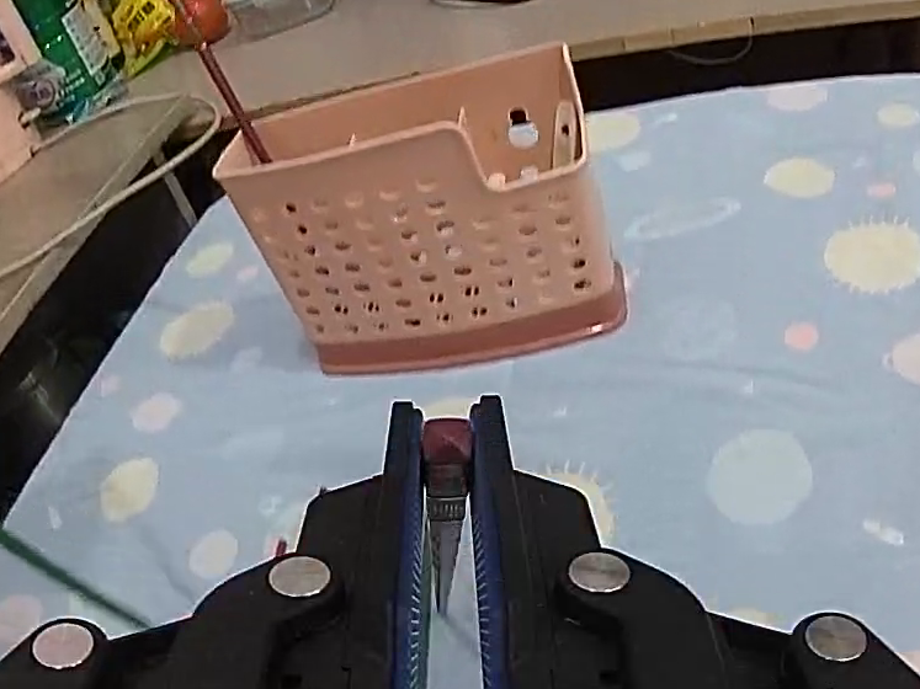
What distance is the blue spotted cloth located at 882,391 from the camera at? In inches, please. 12.4 inches.
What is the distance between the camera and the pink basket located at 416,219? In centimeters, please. 37.6 centimeters.
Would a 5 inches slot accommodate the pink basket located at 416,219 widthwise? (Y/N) N.
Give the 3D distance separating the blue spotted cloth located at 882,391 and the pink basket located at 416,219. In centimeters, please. 24.3 centimeters.
